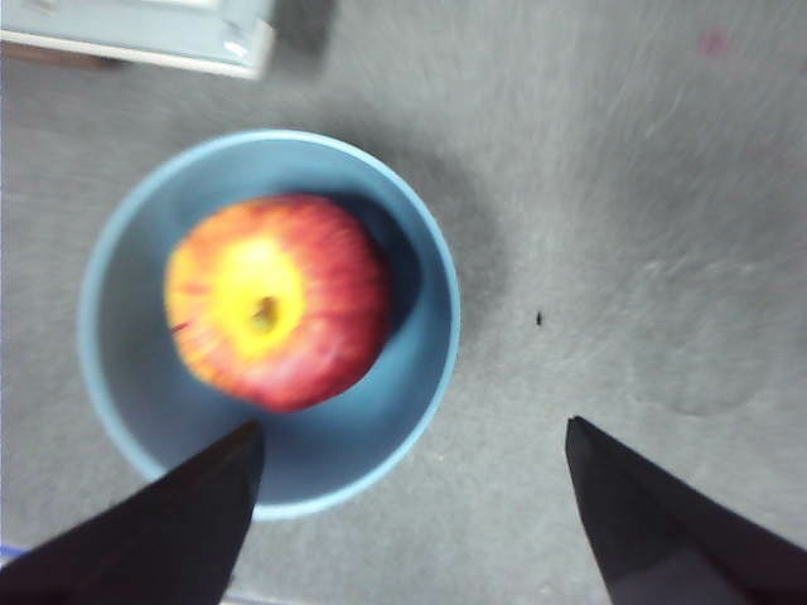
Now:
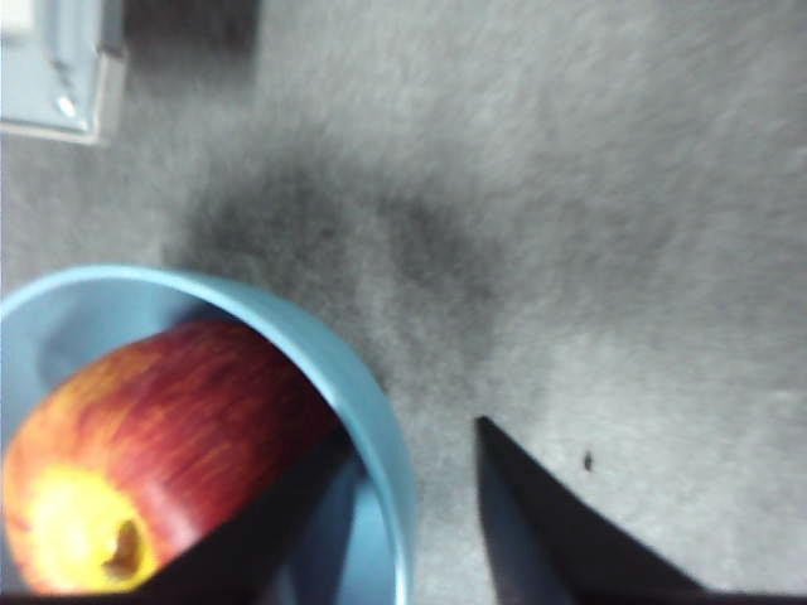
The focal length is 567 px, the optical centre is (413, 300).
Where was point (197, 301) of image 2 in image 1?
[297, 186]
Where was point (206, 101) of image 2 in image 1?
[287, 83]
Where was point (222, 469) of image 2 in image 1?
[347, 246]
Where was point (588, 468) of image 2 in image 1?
[539, 323]
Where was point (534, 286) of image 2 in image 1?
[505, 204]
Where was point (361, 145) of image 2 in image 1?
[395, 115]
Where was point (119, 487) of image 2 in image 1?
[285, 248]
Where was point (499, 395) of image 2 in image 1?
[482, 277]
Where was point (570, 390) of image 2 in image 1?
[528, 270]
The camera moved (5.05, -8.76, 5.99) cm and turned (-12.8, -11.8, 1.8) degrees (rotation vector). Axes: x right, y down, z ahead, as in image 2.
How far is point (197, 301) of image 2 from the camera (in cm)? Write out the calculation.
Same point in image 1: (297, 186)
Lens distortion: small
Corrected for the turn = (297, 186) rotated by (12.8, 11.8, -1.8) degrees = (406, 52)
Parallax in y = 52 - 301 = -249 px
Pixels from centre = 52 - 300 = -248 px
Depth = (focal length · move down - pixels from centre · move ahead) / parallax = (567 · (-8.76) - (-248) · 5.99) / (-249) = (-4966.92 - (-1485.52)) / (-249) = -3481.4 / (-249) = 14.0 cm
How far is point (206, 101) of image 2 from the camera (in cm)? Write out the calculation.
Same point in image 1: (287, 83)
Lens distortion: small
Corrected for the turn = (287, 83) rotated by (12.8, 11.8, -1.8) degrees = (389, -68)
Parallax in x = 389 - 206 = 183 px
Pixels from centre = 389 - 413 = -24 px
Depth = (focal length · move right - pixels from centre · move ahead) / parallax = (567 · 5.05 - (-24) · 5.99) / 183 = (2863.35 - (-143.76)) / 183 = 3007.11 / 183 = 16.4 cm
